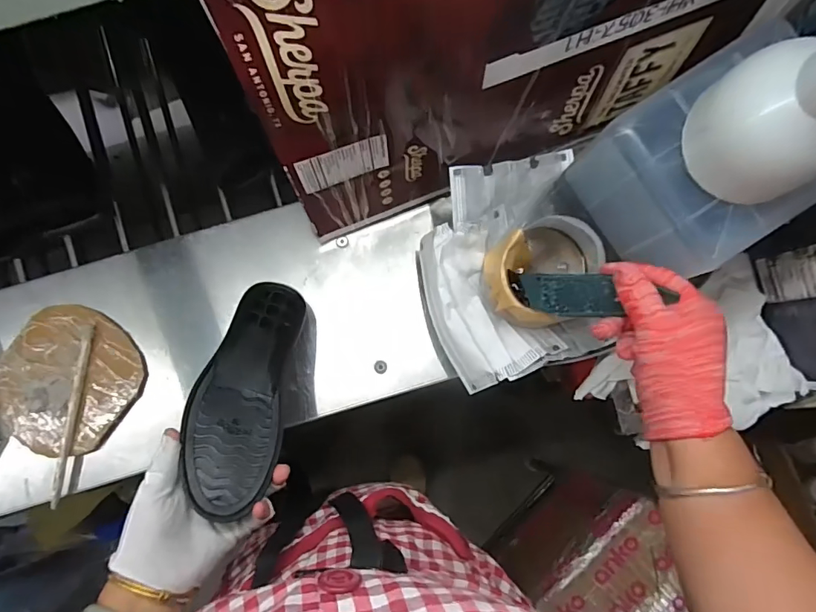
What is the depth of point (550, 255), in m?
0.417
